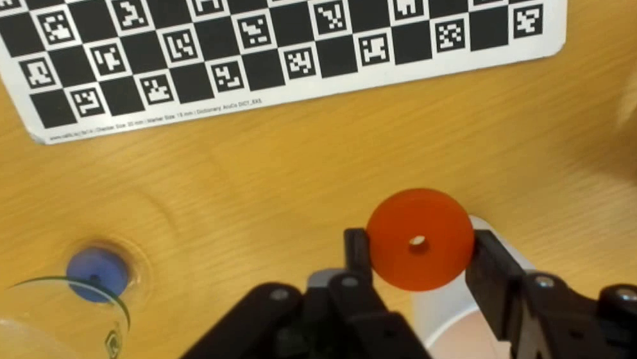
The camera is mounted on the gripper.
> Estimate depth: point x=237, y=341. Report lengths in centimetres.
10.0
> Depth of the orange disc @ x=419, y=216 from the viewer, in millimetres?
153
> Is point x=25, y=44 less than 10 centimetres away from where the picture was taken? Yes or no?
no
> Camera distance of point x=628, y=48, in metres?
0.251
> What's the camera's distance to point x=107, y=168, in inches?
11.4
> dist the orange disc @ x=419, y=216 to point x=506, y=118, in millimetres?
144
